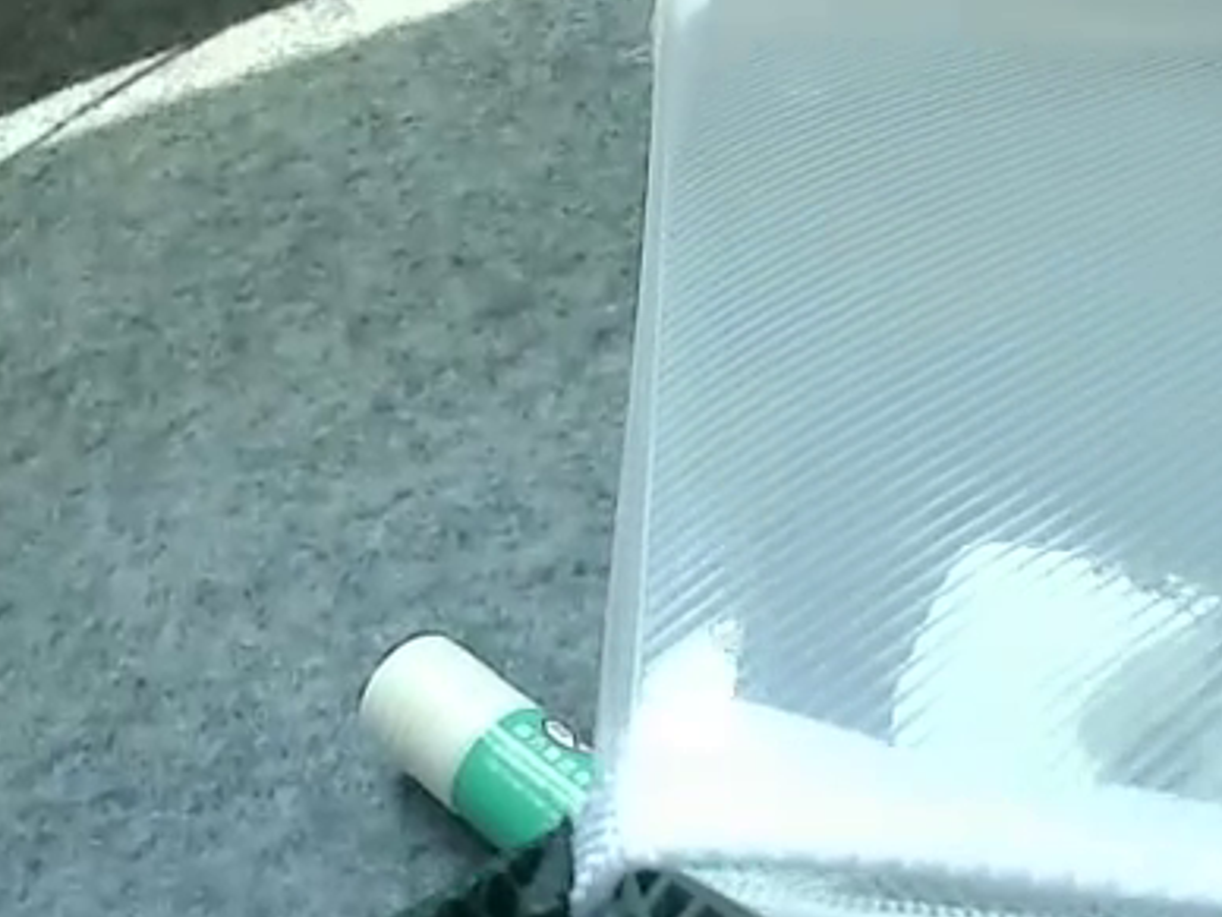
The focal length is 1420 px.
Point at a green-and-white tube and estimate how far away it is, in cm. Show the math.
Position in the image: (445, 716)
Endpoints: (434, 792), (514, 691)
Apparent size = √((514 - 434)² + (792 - 691)²) = 129 px
True size ≈ 1.9 cm
Distance = focal length · true size / apparent size = 1420 · 1.9 / 129 = 20.9 cm
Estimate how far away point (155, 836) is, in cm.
22.7
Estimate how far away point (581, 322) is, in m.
0.27
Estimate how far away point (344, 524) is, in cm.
25.2
